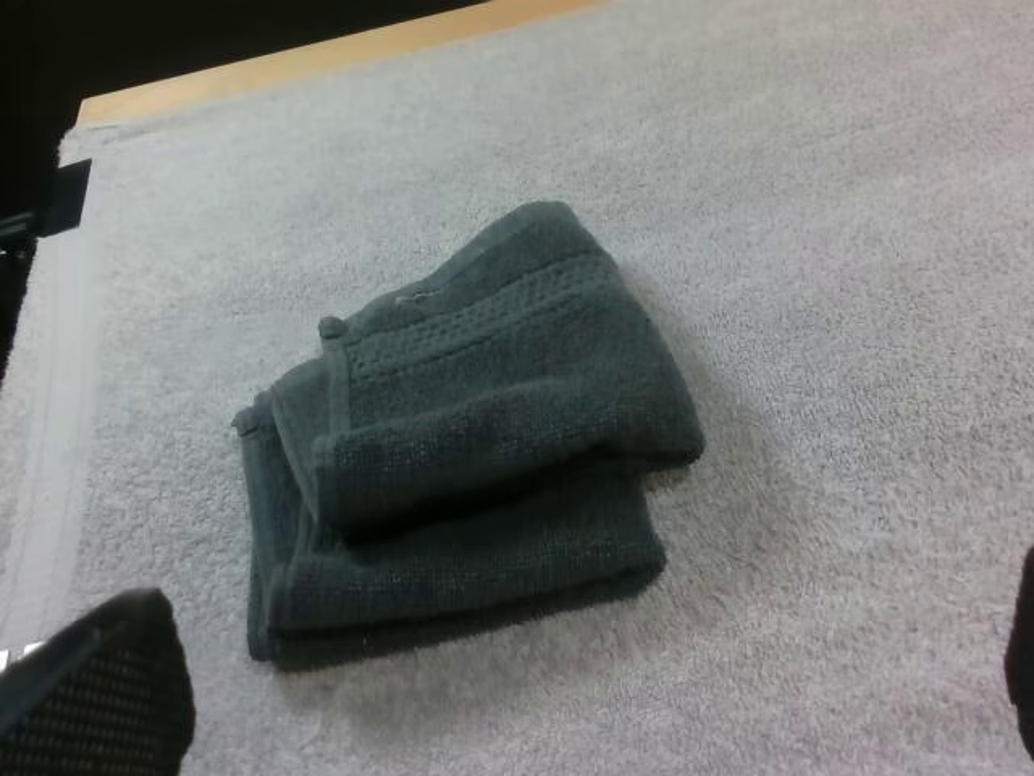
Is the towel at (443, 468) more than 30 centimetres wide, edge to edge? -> nope
